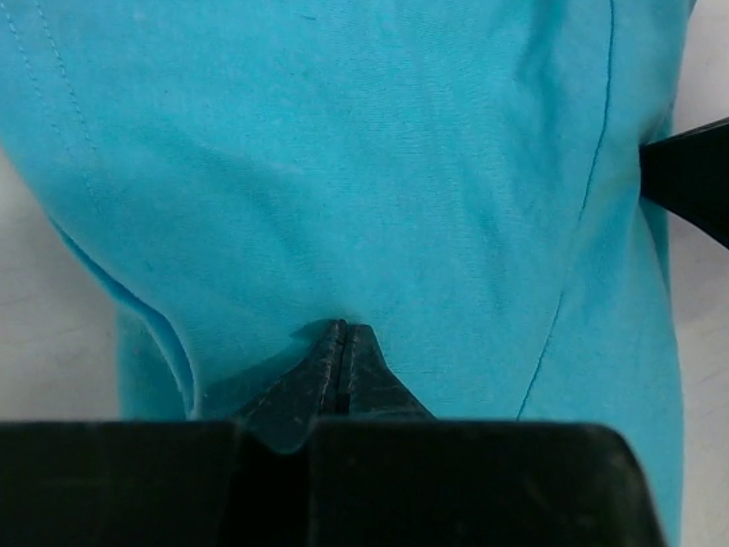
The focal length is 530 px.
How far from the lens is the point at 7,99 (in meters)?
0.122

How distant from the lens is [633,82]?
0.184 metres

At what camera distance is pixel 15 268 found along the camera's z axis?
4.95 inches

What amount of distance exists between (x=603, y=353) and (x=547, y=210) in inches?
2.24

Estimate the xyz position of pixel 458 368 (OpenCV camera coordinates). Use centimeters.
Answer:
(3.0, 3.1, 17.0)

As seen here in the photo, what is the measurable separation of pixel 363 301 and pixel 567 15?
4.99 inches

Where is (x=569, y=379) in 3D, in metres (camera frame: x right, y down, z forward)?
(0.073, 0.038, 0.186)

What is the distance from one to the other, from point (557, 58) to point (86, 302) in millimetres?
172

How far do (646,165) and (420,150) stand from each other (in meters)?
0.083

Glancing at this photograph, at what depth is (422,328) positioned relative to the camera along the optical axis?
16.3cm

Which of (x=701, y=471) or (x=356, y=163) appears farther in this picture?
(x=701, y=471)

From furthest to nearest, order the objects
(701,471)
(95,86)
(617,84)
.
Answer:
(701,471)
(617,84)
(95,86)

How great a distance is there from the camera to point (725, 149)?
0.158 metres

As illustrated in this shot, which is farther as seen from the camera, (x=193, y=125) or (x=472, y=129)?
(x=472, y=129)

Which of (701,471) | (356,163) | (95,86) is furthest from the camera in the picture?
(701,471)

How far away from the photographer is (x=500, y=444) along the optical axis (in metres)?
0.034

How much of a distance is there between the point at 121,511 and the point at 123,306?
11.1cm

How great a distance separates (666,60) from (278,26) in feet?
0.459

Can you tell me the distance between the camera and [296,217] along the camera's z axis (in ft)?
0.479

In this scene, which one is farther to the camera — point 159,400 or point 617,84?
point 617,84

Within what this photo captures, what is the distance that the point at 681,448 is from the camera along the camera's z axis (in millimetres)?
203

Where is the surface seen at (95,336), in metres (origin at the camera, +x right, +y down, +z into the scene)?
(-0.068, 0.016, 0.132)

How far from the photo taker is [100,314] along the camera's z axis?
0.434 ft
